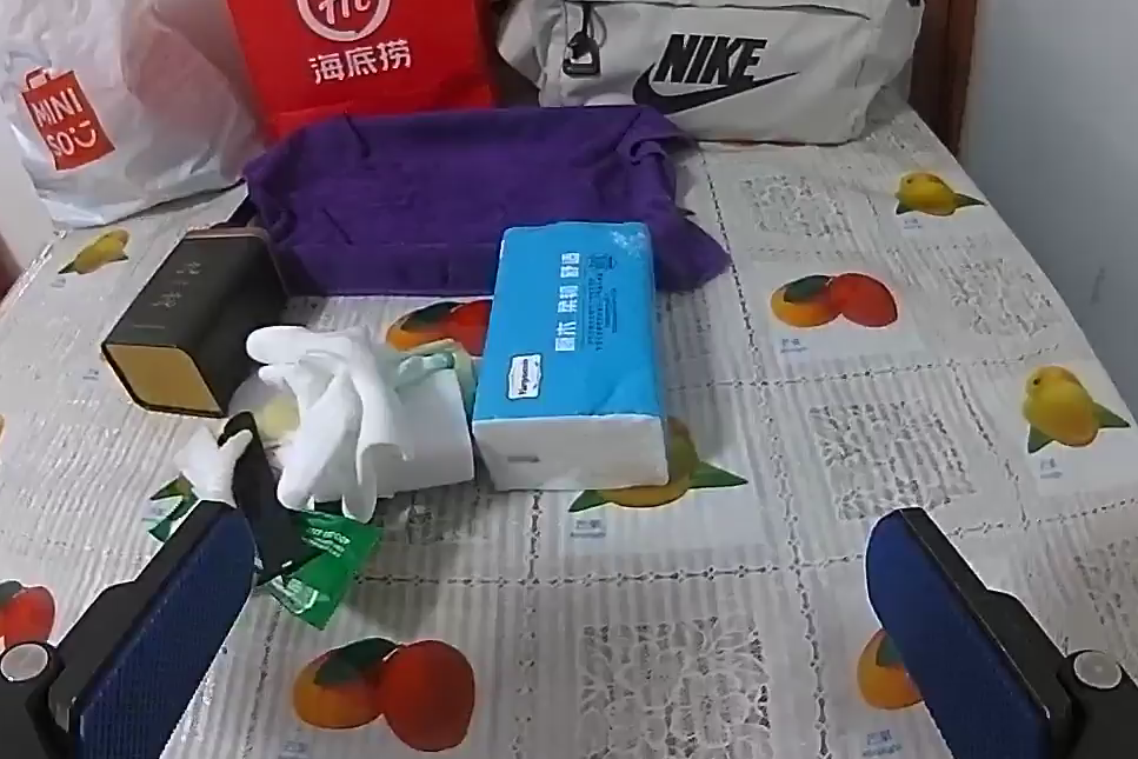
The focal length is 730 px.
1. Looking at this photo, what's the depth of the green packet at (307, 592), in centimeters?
28.2 cm.
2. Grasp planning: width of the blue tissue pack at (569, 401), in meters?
0.084 m.
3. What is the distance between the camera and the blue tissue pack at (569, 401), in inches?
12.9 in.
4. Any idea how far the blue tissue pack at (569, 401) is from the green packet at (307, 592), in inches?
5.7 in.
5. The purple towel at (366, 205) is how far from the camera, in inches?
23.0 in.
